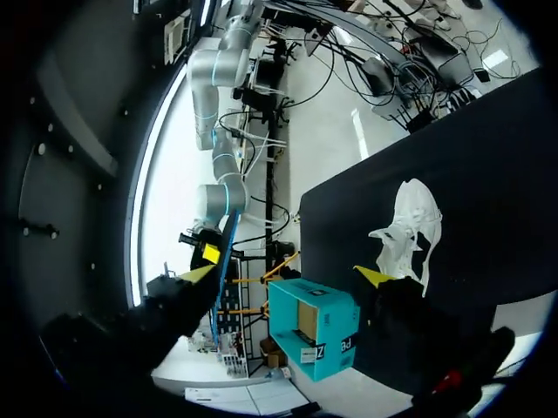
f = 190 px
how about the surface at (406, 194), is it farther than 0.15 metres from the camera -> yes
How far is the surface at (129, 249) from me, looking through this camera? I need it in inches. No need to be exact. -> 83
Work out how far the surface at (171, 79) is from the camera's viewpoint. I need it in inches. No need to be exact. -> 113
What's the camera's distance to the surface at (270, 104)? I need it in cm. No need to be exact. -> 305
